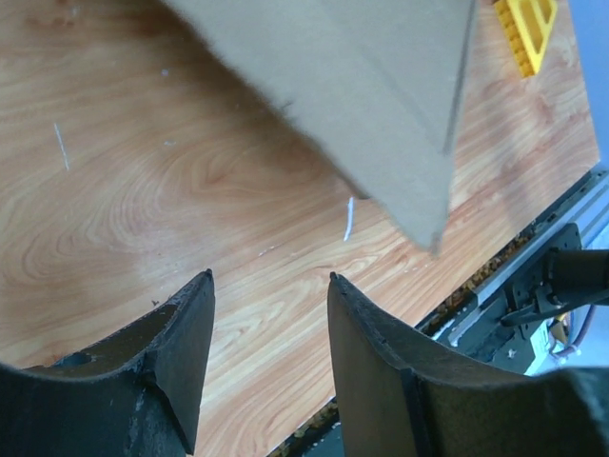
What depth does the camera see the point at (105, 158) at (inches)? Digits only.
8.0

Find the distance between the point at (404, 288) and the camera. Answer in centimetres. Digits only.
34.7

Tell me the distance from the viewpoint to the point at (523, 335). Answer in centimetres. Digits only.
45.8

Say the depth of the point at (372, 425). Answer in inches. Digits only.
3.2

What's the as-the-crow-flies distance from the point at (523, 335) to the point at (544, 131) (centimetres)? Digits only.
25.9

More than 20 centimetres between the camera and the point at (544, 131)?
Yes.

